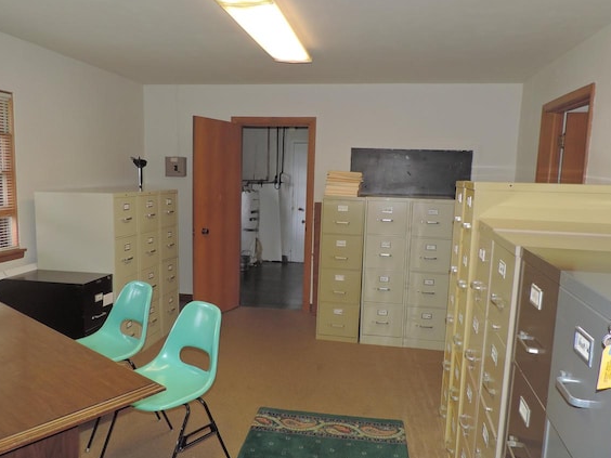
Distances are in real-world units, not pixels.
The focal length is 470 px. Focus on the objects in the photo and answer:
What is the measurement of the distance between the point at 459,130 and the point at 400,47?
1764mm

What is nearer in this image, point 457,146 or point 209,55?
point 209,55

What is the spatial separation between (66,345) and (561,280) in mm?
1855

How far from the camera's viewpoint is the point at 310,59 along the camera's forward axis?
3.82 meters

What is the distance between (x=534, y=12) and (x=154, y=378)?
2.98 m

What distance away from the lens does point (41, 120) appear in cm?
385

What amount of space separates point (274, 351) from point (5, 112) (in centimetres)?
290

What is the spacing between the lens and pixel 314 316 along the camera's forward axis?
210 inches

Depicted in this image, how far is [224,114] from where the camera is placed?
215 inches

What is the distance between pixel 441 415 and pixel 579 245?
1.93 meters

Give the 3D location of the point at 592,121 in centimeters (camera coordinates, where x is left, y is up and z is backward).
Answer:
(-188, 70, -321)

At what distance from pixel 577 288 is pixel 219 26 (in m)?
2.85

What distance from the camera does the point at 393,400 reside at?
11.3 feet

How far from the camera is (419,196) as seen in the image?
16.4 feet

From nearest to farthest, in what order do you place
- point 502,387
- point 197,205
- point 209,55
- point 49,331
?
point 502,387 → point 49,331 → point 209,55 → point 197,205

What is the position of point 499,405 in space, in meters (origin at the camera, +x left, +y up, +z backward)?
(-0.70, -0.64, -1.73)

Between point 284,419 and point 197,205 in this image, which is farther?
point 197,205

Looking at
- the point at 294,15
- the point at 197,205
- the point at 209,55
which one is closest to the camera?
the point at 294,15

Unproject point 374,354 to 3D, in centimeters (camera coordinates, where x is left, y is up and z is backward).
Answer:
(-62, -114, -430)

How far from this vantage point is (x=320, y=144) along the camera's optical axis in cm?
532

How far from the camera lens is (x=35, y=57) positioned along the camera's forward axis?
376 cm

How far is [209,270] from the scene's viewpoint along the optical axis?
16.5 feet
